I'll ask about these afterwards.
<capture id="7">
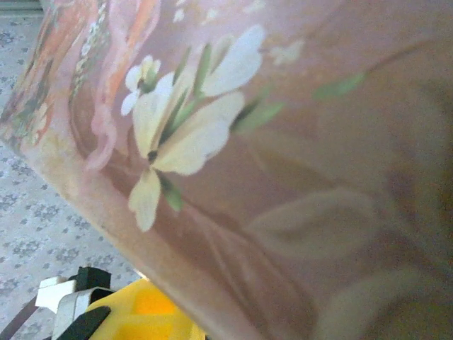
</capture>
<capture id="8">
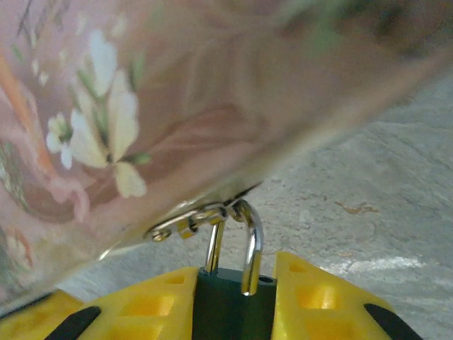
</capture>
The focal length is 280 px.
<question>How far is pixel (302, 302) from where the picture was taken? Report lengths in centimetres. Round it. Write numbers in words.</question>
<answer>seven centimetres</answer>
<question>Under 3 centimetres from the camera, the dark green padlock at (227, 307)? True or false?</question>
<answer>false</answer>
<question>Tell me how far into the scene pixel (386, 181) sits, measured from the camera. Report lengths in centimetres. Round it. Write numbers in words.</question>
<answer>eleven centimetres</answer>
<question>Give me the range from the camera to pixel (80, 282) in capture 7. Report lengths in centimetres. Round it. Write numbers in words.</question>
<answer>sixteen centimetres</answer>
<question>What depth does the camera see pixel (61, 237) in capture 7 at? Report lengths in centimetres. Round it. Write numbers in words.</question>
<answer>sixty-six centimetres</answer>
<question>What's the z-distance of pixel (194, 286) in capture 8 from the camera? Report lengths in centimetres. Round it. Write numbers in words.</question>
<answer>eight centimetres</answer>
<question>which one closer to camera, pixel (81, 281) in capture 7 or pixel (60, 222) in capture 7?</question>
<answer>pixel (81, 281) in capture 7</answer>
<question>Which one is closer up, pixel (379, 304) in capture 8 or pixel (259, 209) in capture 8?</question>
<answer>pixel (379, 304) in capture 8</answer>
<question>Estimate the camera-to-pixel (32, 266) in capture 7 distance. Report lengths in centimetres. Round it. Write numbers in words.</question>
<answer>sixty-three centimetres</answer>
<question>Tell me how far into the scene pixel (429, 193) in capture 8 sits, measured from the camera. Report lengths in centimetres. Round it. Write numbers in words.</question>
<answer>ten centimetres</answer>
